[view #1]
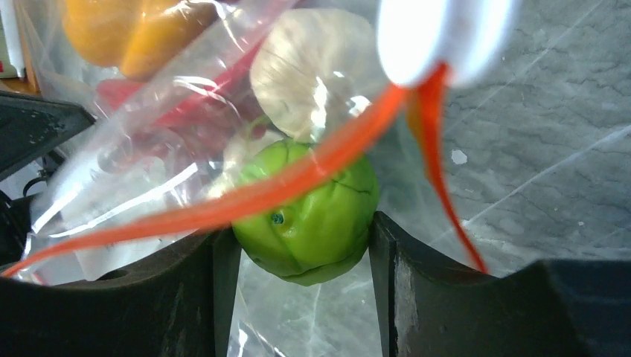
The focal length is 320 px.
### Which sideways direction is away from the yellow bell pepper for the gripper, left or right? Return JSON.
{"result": "right"}

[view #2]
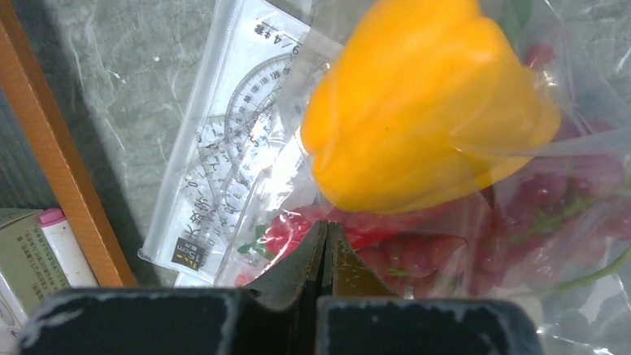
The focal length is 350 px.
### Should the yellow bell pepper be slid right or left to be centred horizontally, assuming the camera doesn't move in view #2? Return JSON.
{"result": "left"}

